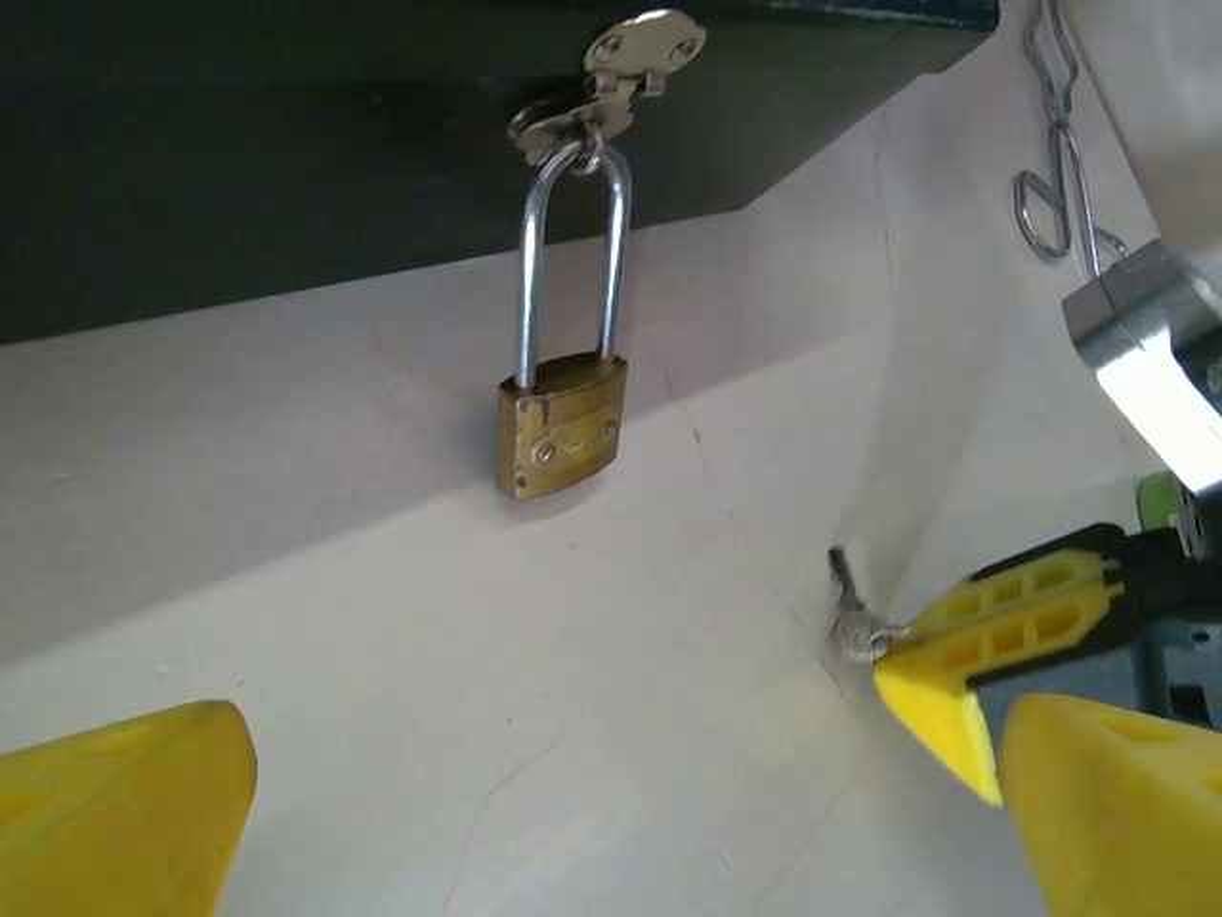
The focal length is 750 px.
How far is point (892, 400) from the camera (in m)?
0.260
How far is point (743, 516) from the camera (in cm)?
20.6
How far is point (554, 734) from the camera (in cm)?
15.9
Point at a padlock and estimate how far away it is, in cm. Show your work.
Location: (558, 405)
Opposite edges: (554, 489), (582, 142)
Span in pixels = sqrt((582 - 554)**2 + (489 - 142)**2) = 348 px
Real span ~ 7.0 cm
Distance = focal length * real span / span in pixels = 750 * 7.0 / 348 = 15.1 cm
